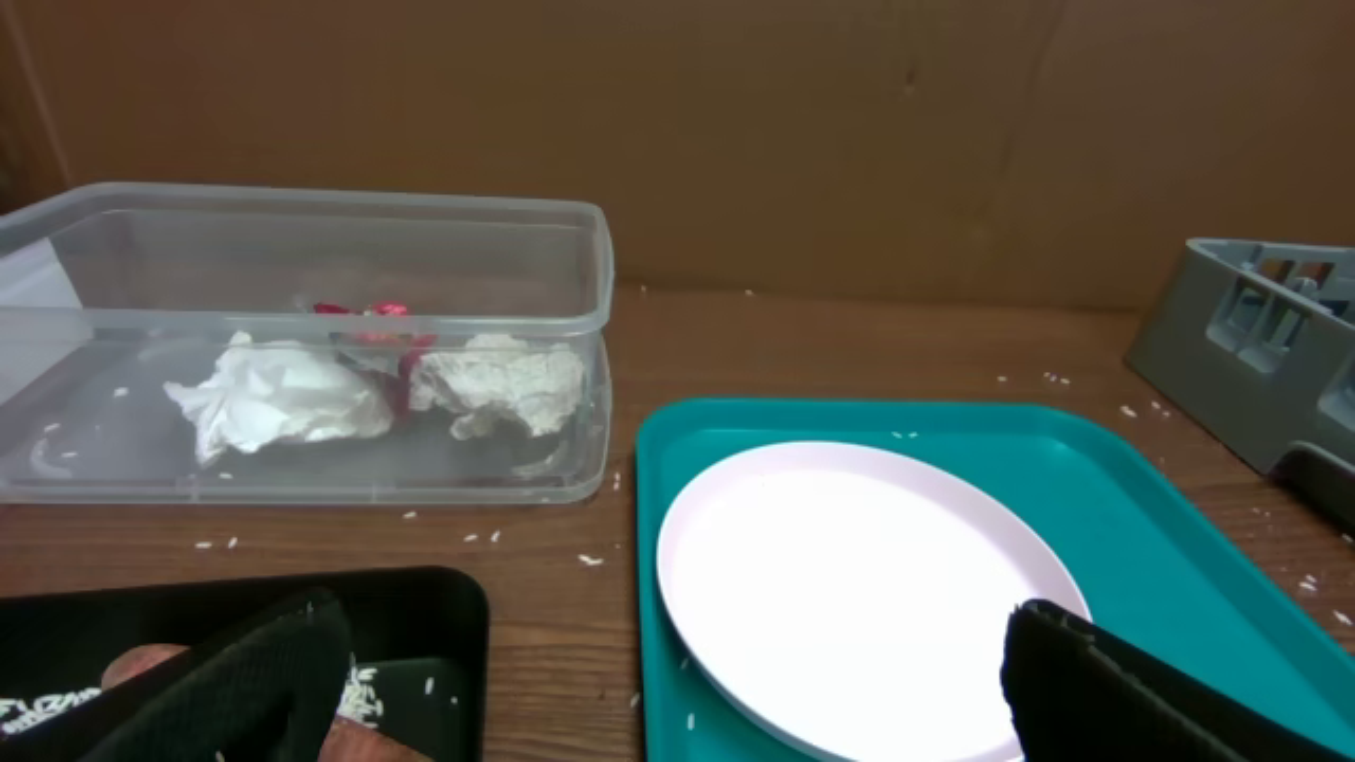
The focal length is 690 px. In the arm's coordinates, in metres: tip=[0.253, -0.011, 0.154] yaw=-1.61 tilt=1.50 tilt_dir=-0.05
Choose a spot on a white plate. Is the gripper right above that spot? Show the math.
White plate: at (850, 568)
Where the gripper would land: below the picture
Error right in the picture: about 0.096 m
Error up in the picture: about 0.173 m
Picture right, in the arm's axes = (cos(yaw), sin(yaw)) = (cos(-1.61), sin(-1.61)) = (-0.039, -0.999)
Picture up, in the arm's axes = (-sin(yaw), cos(yaw)) = (0.999, -0.039)
Move = error right * picture right + error up * picture up = 0.096 * (-0.039, -0.999) + 0.173 * (0.999, -0.039) = (0.169, -0.103) m
New position = tip + move = (0.253, -0.011) + (0.169, -0.103) = (0.422, -0.114) m
Distance to move = sqrt(0.169^2 + (-0.103)^2) = 0.198 m
Lined up (within 0.02 m)? 0.198 >= 0.02, so no
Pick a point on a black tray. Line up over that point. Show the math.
Black tray: at (416, 610)
Where the gripper would land: below the picture
Error right in the picture: about -0.087 m
Error up in the picture: about 0.116 m
Picture right, in the arm's axes = (cos(yaw), sin(yaw)) = (cos(-1.61), sin(-1.61)) = (-0.039, -0.999)
Picture up, in the arm's axes = (-sin(yaw), cos(yaw)) = (0.999, -0.039)
Move = error right * picture right + error up * picture up = -0.087 * (-0.039, -0.999) + 0.116 * (0.999, -0.039) = (0.119, 0.082) m
New position = tip + move = (0.253, -0.011) + (0.119, 0.082) = (0.372, 0.071) m
Distance to move = sqrt(0.119^2 + 0.082^2) = 0.145 m
Lined up before moving (within 0.02 m)? 0.145 >= 0.02, so no
